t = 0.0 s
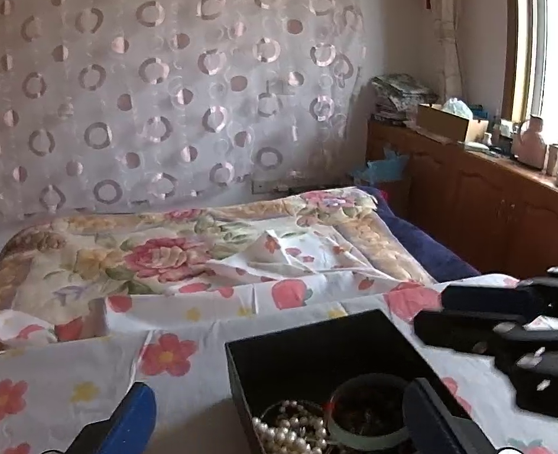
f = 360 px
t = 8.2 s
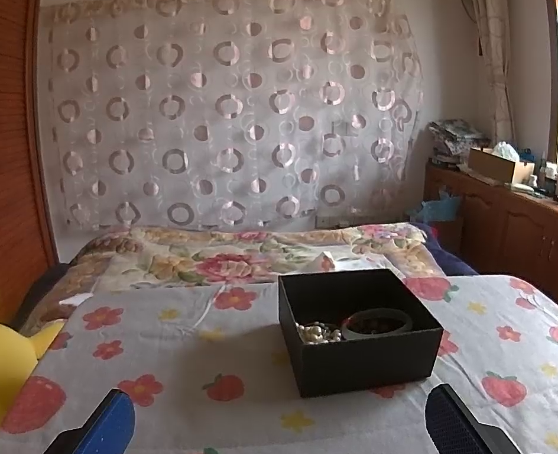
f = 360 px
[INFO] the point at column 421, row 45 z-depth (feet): 7
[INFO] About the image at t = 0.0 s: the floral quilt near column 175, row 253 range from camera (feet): 3
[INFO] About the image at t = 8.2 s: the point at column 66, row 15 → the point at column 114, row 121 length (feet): 3
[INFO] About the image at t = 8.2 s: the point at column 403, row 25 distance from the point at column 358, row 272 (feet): 7
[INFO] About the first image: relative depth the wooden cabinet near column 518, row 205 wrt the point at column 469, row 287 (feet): 4
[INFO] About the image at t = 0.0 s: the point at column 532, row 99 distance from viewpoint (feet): 5
